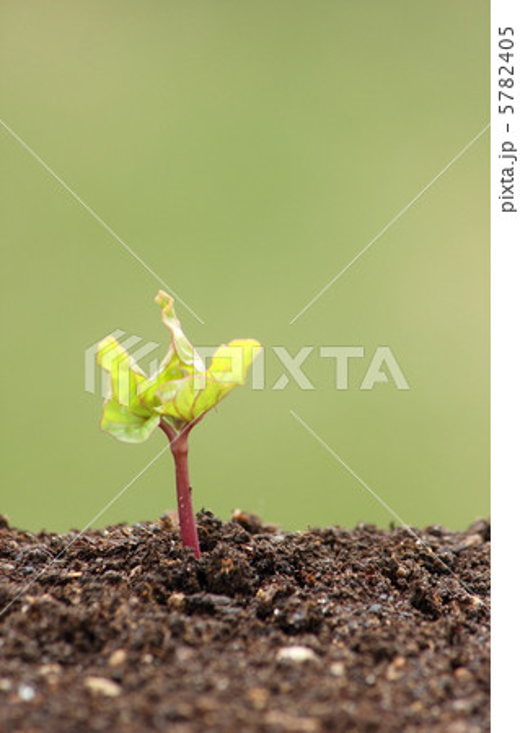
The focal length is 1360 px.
I'd like the distance from the camera to the red stem. Tell me briefly. -> The z-distance from the camera to the red stem is 31.7 centimetres.
how far away is the sprout from the camera in this shot
Tell me briefly. -> The depth of the sprout is 31.0 centimetres.
What is the distance between the camera and the surface at (351, 593)? Tell me briefly. -> Looking through the camera, the surface at (351, 593) is about 31.7 centimetres away.
How long would a straight line from the red stem at (183, 487) to the sprout at (170, 398) be? Tell me briefly. -> Between the red stem at (183, 487) and the sprout at (170, 398), the distance is 2.2 centimetres.
How much distance lies between the surface at (237, 367) and the surface at (168, 412), point to point? Tell me briefly. -> The surface at (168, 412) lies at a distance from the surface at (237, 367) of about 1.9 centimetres.
How far apart are the surface at (351, 593) and the surface at (152, 598) in real space, point to point? Tell me briefly. -> Measured in 3D, the distance from the surface at (351, 593) to the surface at (152, 598) is 4.7 centimetres.
depth of the surface at (168, 412)
Tell me briefly. -> The surface at (168, 412) has a depth from the camera of 31.4 centimetres.
